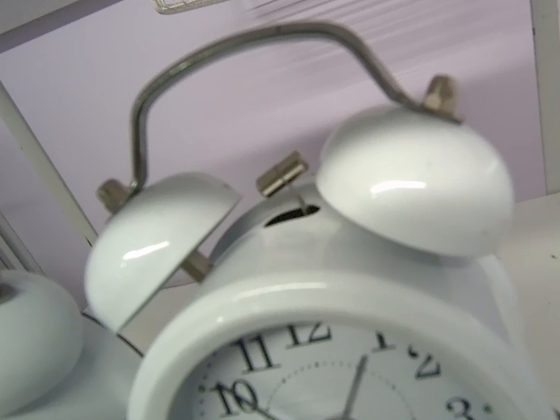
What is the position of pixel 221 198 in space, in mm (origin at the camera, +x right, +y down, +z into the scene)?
(-11, -2, 84)

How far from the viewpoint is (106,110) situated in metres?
0.526

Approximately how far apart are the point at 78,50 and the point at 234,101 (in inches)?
7.60

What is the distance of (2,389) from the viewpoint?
9.1cm

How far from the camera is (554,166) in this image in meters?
0.193

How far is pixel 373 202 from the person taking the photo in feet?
0.217

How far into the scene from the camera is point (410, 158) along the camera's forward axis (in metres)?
0.065

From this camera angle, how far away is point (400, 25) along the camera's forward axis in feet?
1.256

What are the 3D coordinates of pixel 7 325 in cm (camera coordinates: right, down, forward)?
(-5.6, 2.3, 9.3)

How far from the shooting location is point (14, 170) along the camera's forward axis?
2.015 feet

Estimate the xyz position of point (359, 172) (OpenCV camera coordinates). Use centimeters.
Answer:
(1.4, -0.6, 6.8)

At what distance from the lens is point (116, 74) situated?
0.498 metres

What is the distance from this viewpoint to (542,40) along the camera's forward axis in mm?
169

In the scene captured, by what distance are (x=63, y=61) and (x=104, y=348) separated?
491 millimetres

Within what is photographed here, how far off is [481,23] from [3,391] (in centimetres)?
42.5

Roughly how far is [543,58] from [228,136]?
371 millimetres
